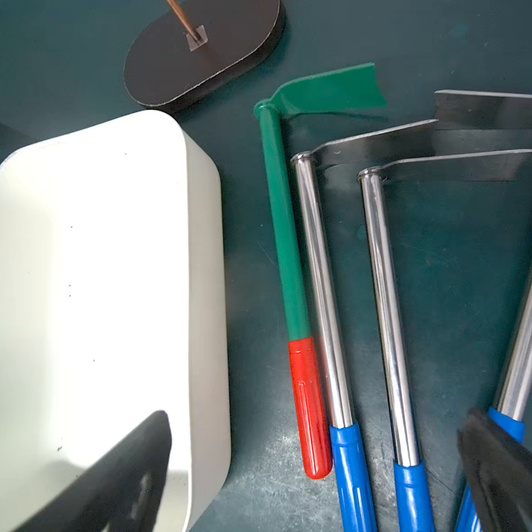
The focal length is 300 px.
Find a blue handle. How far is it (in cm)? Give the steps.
Pixel: (352, 471)
Opposite edges: (336, 481), (368, 477)
Apparent size = sqrt((368 - 336)^2 + (481 - 477)^2) = 32 px
Real size ≈ 2.7 cm
Distance = focal length * real size / apparent size = 300 * 2.7 / 32 = 25.3 cm
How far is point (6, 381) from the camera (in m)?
0.323
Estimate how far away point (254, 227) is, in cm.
33.2
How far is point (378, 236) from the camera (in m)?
0.276
